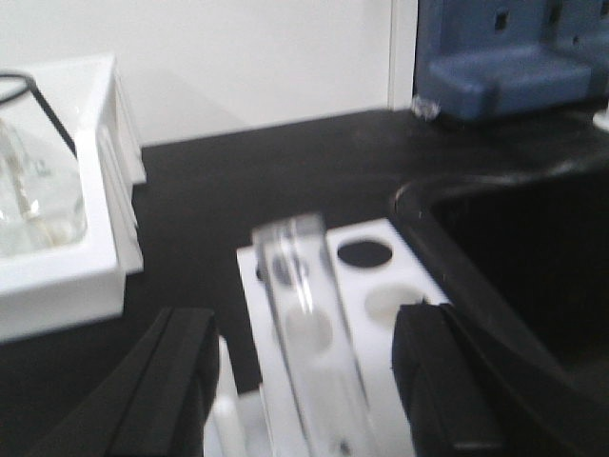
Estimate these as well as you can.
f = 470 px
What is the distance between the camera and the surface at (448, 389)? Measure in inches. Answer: Estimated at 3.2 inches.
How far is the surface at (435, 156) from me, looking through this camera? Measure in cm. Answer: About 45.6 centimeters.
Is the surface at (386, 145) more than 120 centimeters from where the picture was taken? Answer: No.
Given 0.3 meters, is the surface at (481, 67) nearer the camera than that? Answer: No.
